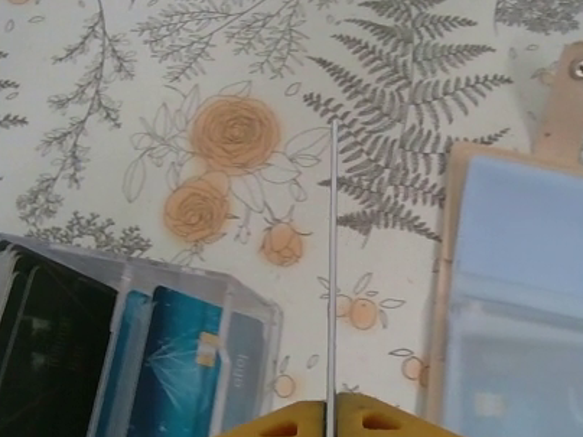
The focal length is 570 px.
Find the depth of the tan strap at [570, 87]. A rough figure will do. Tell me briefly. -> Maybe 256mm.
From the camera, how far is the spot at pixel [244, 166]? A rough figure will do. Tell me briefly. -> Roughly 255mm.
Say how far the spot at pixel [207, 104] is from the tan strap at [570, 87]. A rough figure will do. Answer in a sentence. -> That's roughly 169mm.
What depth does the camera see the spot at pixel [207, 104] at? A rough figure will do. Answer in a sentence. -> I'd estimate 265mm.
